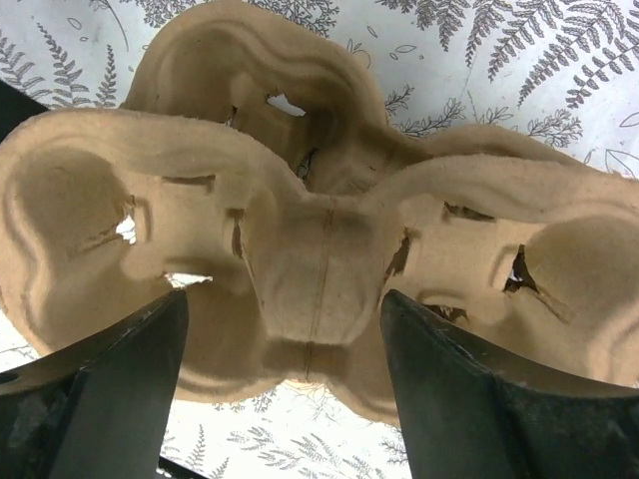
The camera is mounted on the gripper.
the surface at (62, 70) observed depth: 229 millimetres
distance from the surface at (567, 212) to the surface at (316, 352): 87 millimetres
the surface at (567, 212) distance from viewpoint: 124 millimetres
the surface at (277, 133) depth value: 209 millimetres
